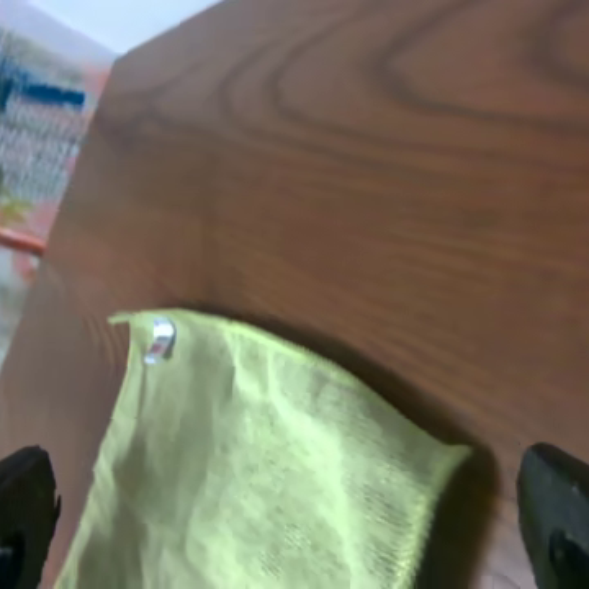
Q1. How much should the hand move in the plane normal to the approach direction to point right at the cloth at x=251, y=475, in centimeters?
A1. Left: 1.5 cm, down: 11.7 cm.

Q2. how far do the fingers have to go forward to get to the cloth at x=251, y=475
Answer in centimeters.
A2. About 12.5 cm.

